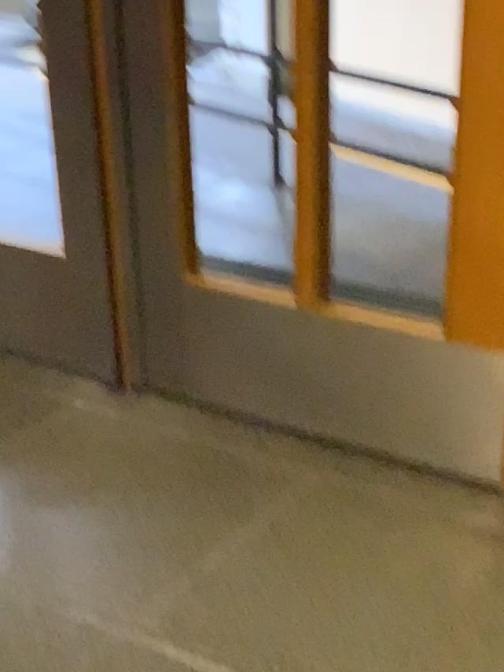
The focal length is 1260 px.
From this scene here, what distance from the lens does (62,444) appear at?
288cm

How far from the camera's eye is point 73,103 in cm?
296

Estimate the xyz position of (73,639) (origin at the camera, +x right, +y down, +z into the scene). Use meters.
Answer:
(-0.31, 0.53, 2.20)

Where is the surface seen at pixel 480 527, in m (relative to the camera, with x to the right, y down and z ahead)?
(0.46, 0.38, 2.49)

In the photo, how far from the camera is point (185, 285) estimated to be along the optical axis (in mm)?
2978

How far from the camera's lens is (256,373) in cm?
294

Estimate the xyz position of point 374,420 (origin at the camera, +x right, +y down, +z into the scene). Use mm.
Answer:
(274, 190, 2787)

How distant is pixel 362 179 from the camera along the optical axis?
4.21 m

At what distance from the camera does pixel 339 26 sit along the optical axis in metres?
4.08

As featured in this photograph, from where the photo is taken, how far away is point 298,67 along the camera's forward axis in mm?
2584

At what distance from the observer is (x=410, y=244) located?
407 cm

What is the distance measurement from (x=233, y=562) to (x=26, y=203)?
7.69ft

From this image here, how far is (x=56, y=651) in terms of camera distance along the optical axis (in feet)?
7.12
